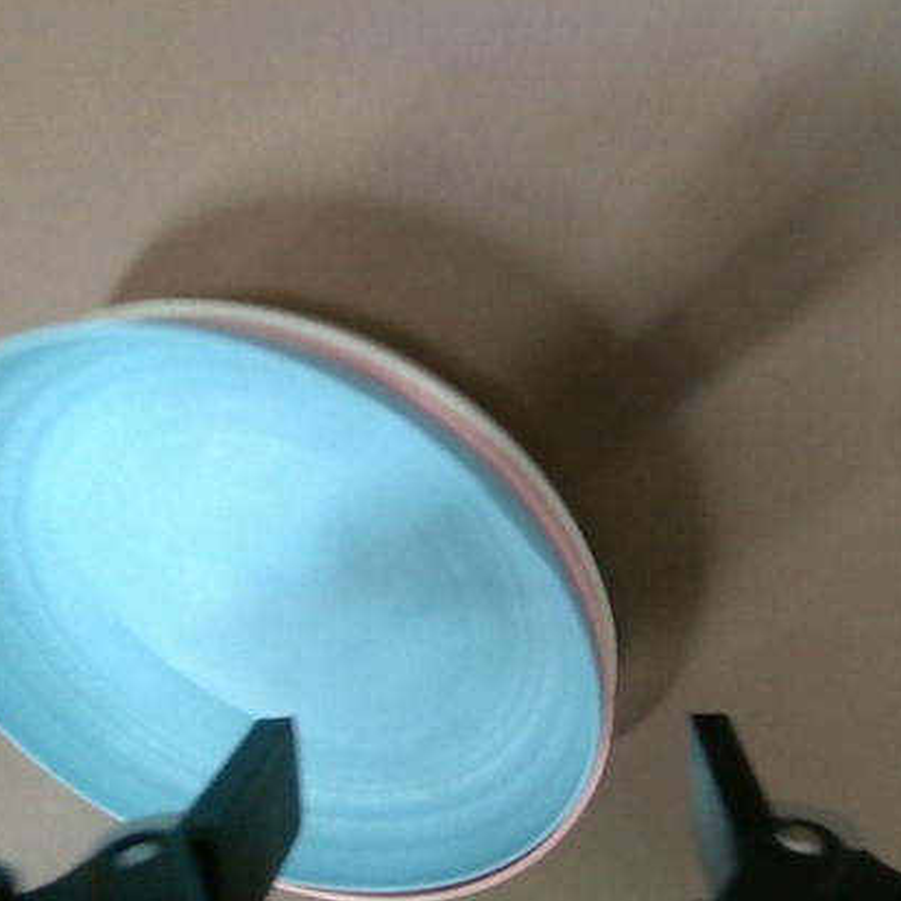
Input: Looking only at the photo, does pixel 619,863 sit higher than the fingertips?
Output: No.
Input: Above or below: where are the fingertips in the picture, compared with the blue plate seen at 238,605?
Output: Below.
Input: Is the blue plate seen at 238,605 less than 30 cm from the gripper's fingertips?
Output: Yes.
